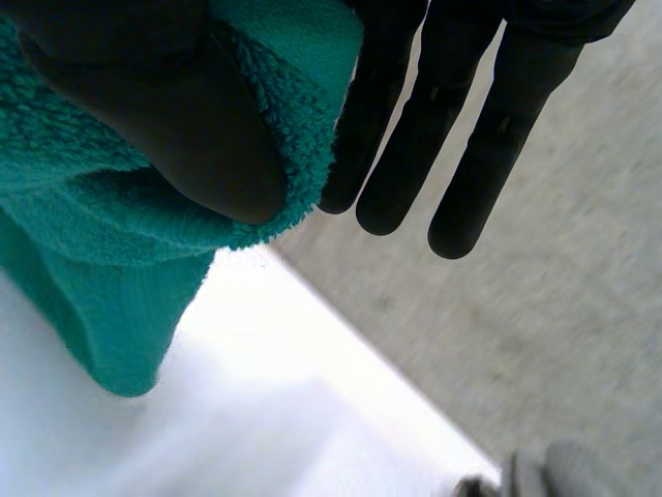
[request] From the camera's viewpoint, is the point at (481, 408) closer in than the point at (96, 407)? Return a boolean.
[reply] False
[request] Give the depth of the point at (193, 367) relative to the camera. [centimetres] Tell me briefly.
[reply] Estimated at 39.5 cm.
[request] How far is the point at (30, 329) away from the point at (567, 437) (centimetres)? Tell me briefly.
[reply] Roughly 66.8 cm in a straight line.
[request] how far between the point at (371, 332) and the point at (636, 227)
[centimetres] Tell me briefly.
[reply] Estimated: 40.4 cm.
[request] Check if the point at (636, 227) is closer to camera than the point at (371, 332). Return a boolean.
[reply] True
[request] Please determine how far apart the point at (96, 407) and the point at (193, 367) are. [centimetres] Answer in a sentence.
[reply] They're about 10.1 cm apart.
